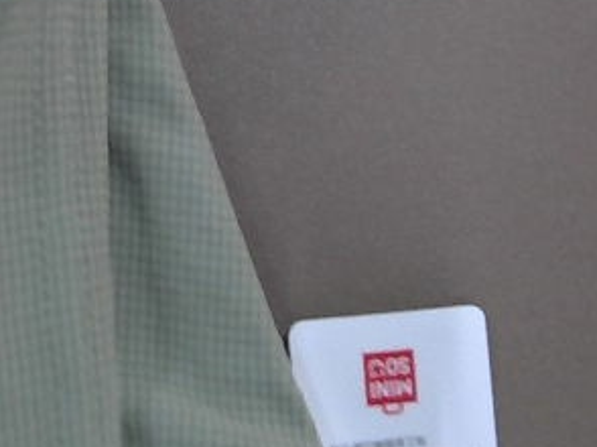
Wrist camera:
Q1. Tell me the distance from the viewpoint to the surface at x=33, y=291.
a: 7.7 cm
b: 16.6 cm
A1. b: 16.6 cm

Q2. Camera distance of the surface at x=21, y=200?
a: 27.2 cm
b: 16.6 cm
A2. b: 16.6 cm

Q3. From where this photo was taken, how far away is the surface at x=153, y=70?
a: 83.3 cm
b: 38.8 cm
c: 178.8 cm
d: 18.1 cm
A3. d: 18.1 cm

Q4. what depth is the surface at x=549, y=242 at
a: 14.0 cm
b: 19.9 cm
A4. b: 19.9 cm

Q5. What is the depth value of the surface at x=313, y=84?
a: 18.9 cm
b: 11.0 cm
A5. a: 18.9 cm

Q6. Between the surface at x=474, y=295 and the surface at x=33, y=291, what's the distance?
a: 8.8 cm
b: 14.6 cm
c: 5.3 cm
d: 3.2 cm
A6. a: 8.8 cm

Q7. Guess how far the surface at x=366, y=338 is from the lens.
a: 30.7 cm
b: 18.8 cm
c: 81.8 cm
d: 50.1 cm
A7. b: 18.8 cm

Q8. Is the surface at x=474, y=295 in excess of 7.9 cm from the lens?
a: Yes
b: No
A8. a: Yes

